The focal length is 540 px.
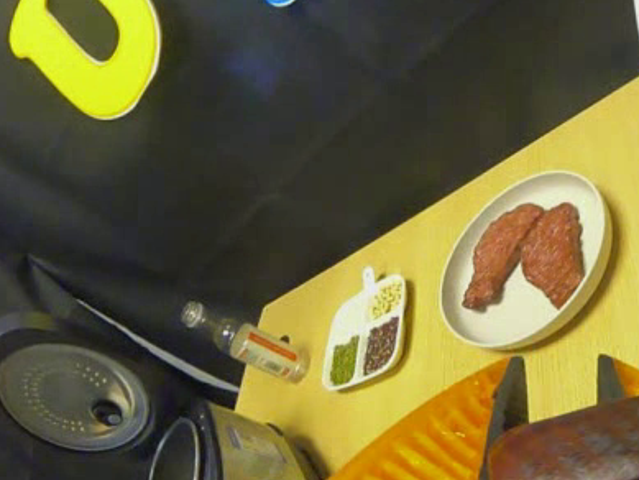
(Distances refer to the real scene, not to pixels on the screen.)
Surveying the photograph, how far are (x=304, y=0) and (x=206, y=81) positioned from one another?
0.219 meters

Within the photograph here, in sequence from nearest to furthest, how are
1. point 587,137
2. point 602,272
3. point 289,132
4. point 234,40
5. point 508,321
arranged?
point 602,272 → point 508,321 → point 587,137 → point 234,40 → point 289,132

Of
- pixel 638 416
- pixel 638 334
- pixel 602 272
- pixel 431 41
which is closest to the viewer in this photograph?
pixel 638 416

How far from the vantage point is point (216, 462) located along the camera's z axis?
1.644 feet

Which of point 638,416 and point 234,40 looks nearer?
point 638,416

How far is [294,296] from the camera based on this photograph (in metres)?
1.040

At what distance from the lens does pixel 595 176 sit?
498 mm

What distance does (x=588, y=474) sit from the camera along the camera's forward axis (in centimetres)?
7.0

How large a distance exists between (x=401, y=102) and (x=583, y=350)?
472mm

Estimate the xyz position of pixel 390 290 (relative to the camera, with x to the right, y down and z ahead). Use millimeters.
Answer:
(92, 75, 710)

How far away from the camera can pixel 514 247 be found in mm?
526

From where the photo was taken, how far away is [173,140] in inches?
34.55

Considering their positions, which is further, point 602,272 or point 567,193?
point 567,193

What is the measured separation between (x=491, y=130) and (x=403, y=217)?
0.775 feet

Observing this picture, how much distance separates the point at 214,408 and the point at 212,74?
51.6cm

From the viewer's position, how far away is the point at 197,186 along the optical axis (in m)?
0.941

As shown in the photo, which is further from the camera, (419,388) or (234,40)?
(234,40)

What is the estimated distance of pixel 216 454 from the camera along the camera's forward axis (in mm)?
514

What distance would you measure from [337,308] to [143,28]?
566mm

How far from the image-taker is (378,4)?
62.0cm

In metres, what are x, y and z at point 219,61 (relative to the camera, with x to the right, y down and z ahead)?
(-0.167, -0.279, 0.747)

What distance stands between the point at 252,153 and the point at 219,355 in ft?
2.229

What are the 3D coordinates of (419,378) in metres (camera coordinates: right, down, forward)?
(0.098, 0.173, 0.565)
